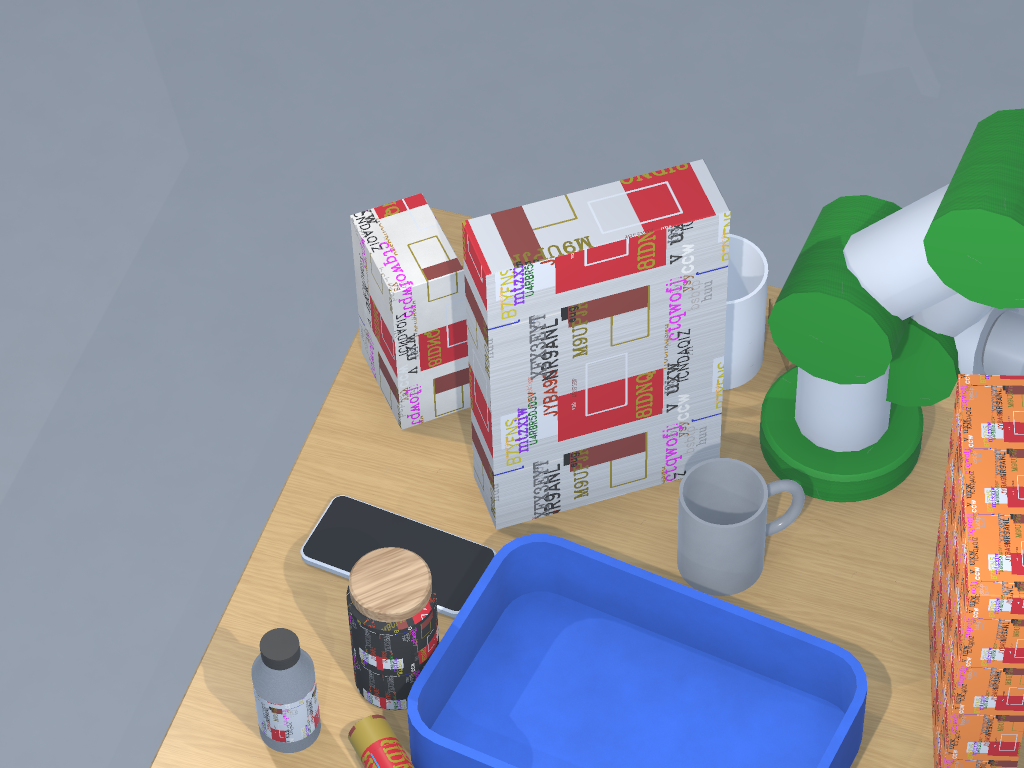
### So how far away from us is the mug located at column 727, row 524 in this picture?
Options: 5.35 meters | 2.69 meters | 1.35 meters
2.69 meters

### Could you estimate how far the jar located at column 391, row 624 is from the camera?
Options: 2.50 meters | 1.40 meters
2.50 meters

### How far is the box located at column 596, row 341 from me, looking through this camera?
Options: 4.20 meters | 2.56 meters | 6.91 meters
2.56 meters

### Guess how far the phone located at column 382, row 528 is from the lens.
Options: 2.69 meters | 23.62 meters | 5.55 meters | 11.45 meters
2.69 meters

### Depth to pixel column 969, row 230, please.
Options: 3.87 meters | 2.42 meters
2.42 meters

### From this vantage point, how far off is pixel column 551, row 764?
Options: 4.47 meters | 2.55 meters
2.55 meters

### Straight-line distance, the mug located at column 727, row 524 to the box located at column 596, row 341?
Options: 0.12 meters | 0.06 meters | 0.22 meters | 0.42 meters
0.22 meters

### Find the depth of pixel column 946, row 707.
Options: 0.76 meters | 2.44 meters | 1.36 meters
2.44 meters

